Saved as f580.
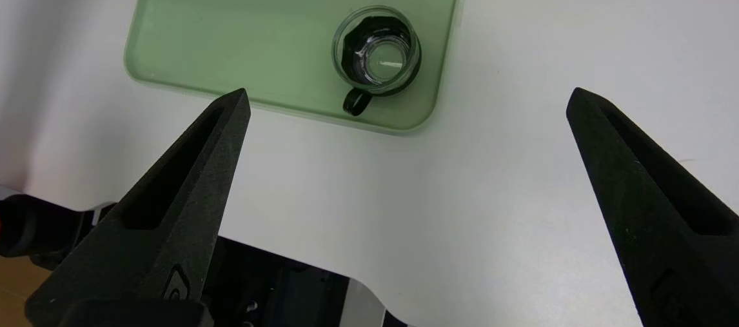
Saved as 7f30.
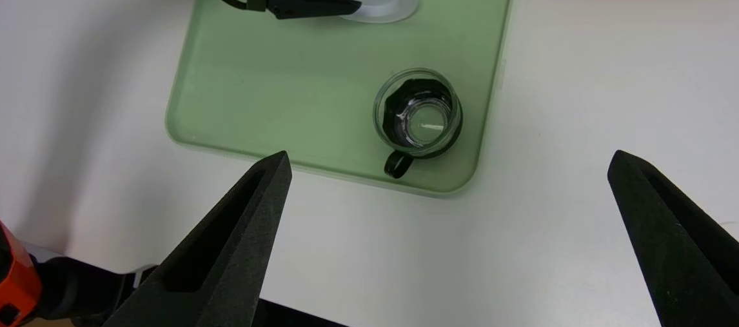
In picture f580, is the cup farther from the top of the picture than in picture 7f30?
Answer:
no
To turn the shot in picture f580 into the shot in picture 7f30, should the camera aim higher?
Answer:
yes
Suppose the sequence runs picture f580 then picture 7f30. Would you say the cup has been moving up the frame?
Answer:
no
